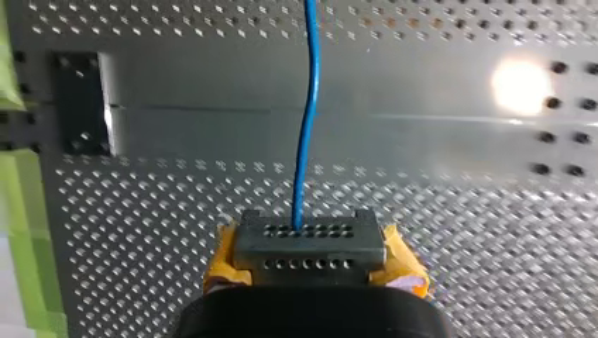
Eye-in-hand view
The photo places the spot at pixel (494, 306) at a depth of 17.2 inches.
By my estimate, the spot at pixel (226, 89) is 15.9 inches from the camera.
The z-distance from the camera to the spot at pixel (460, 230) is 16.5 inches.
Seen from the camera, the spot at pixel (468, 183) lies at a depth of 15.9 inches.
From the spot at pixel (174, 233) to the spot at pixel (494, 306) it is 13.4 inches.
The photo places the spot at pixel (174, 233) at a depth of 17.8 inches.
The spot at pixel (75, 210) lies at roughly 17.9 inches from the camera.
